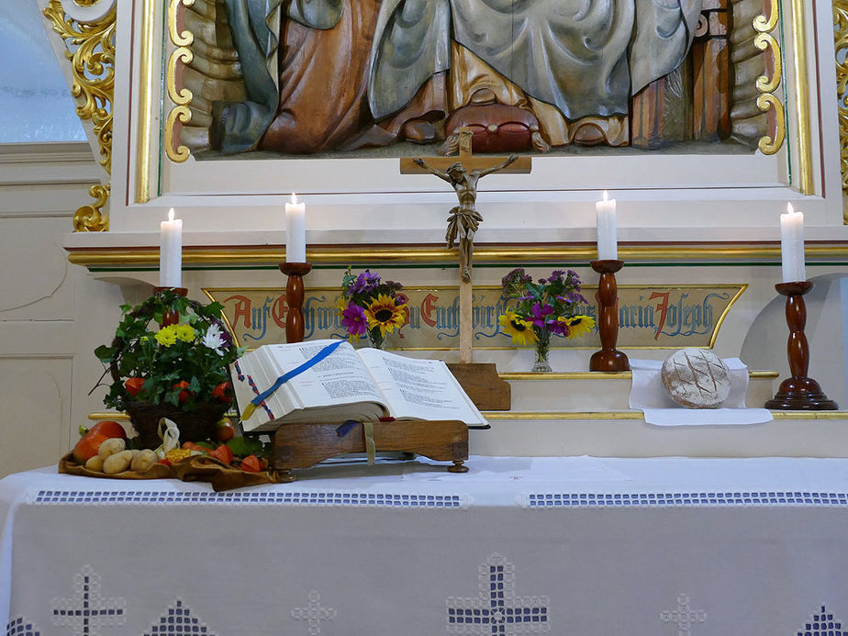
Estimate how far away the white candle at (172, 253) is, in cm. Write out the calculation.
Endpoints: (171, 208), (170, 289)
Physical span ≈ 21.8 cm
Apparent span = √((171 - 170)² + (289 - 208)²) = 81 px
Focal length ≈ 810 px
Depth = focal length × physical span / apparent span = 810 × 21.8 / 81 = 218.0 cm
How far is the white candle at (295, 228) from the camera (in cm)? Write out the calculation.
Endpoints: (294, 193), (295, 263)
Physical span ≈ 19.5 cm
Apparent span = √((295 - 294)² + (263 - 193)²) = 70 px
Depth = focal length × physical span / apparent span = 810 × 19.5 / 70 = 225.6 cm
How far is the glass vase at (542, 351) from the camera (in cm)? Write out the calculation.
Endpoints: (544, 329), (542, 373)
Physical span ≈ 12.3 cm
Apparent span = √((544 - 542)² + (373 - 329)²) = 44 px
Depth = focal length × physical span / apparent span = 810 × 12.3 / 44 = 226.4 cm
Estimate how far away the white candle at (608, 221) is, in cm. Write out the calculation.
Endpoints: (605, 191), (608, 260)
Physical span ≈ 20.0 cm
Apparent span = √((608 - 605)² + (260 - 191)²) = 69 px
Depth = focal length × physical span / apparent span = 810 × 20.0 / 69 = 234.8 cm
